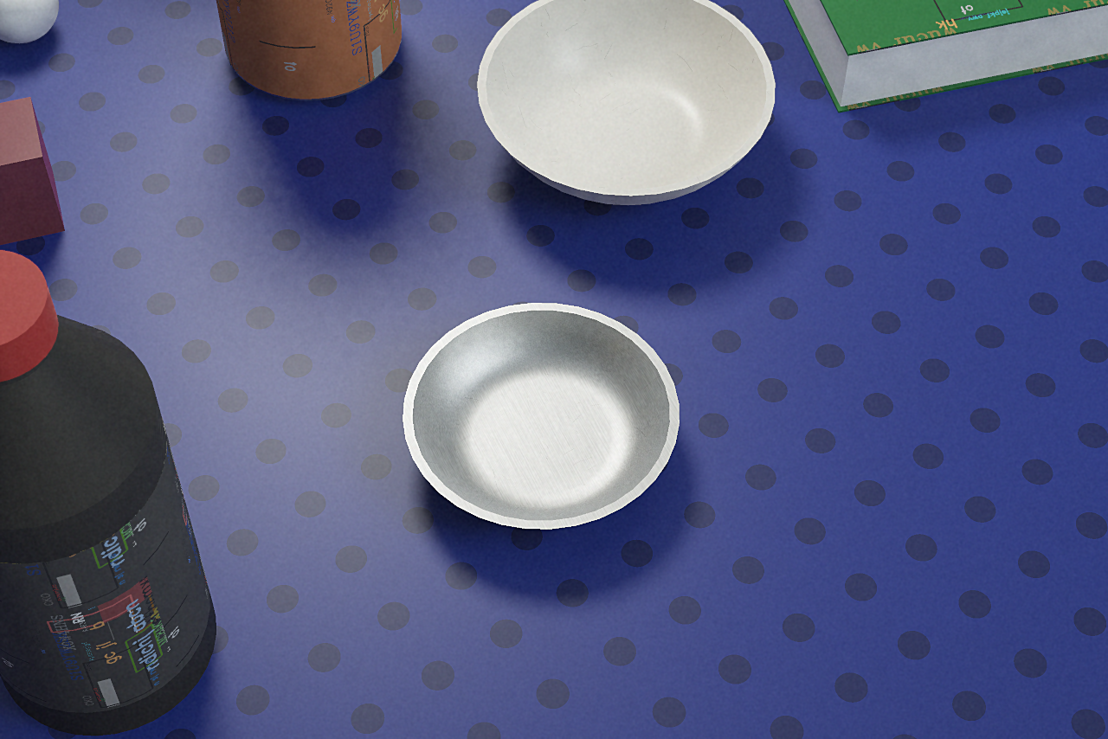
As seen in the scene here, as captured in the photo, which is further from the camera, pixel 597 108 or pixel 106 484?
pixel 597 108

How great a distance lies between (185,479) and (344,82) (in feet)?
0.56

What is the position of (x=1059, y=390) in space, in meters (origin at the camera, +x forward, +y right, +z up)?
(0.651, 0.166, -0.007)

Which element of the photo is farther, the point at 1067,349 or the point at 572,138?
the point at 572,138

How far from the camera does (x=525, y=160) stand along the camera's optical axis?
671 millimetres

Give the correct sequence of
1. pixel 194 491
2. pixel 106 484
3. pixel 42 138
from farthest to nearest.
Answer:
pixel 42 138
pixel 194 491
pixel 106 484

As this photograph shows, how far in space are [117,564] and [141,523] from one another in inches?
0.50

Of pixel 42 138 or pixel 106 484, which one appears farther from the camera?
pixel 42 138

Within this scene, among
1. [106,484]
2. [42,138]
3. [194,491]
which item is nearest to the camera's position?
[106,484]

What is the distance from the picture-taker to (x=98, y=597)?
0.52m

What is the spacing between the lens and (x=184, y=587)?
0.55 m

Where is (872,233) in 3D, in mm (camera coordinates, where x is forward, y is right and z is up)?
(691, 111, 47)

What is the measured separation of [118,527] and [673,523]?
189 millimetres

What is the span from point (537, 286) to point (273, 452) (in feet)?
0.35

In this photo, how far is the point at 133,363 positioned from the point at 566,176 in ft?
0.75

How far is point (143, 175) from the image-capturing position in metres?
0.71

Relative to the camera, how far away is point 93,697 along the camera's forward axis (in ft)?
1.83

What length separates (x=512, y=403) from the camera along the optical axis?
64.3 cm

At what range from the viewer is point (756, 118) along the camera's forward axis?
688 mm

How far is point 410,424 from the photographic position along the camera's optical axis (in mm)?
621

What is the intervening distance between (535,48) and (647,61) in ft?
0.14

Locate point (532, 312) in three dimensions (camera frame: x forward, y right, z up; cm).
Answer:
(64.8, -0.7, 1.9)

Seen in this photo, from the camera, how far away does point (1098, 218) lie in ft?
2.28
